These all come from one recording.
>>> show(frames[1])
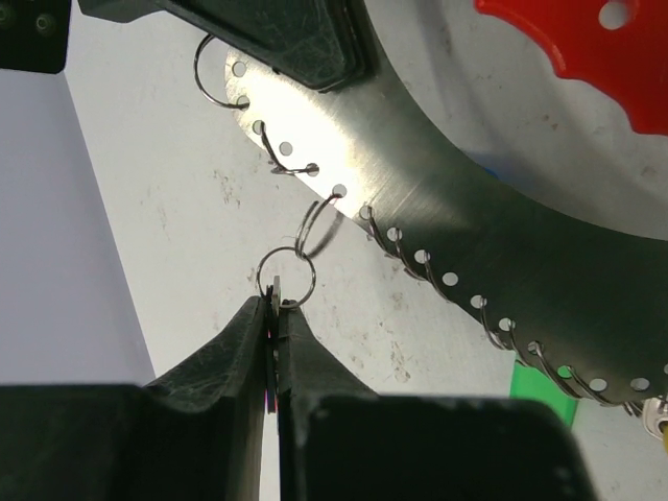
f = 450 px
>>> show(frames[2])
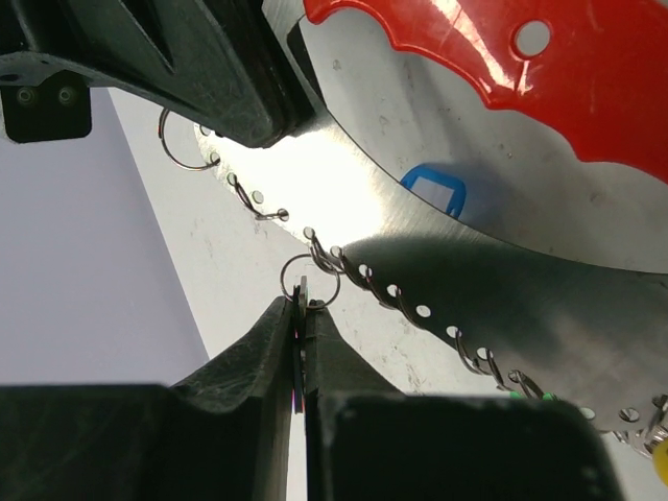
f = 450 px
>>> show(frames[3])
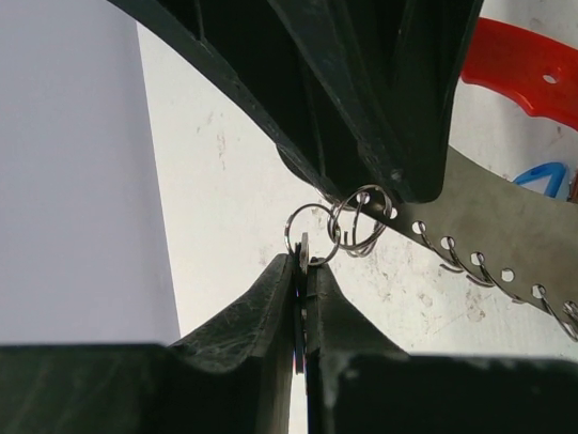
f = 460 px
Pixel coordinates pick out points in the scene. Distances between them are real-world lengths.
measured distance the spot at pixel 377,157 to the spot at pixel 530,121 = 120 mm
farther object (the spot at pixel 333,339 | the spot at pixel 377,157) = The spot at pixel 377,157
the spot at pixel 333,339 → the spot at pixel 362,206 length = 65 mm
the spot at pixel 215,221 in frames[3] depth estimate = 484 mm
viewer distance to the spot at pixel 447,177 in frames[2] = 168 mm
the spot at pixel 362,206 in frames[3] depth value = 139 mm
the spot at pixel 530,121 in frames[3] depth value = 190 mm
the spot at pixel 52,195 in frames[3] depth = 581 mm
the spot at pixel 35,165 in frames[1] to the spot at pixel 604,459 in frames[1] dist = 651 mm
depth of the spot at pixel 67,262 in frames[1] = 570 mm
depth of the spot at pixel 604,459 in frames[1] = 164 mm
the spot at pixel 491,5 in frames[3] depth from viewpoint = 197 mm
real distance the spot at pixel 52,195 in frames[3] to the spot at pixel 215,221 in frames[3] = 235 mm
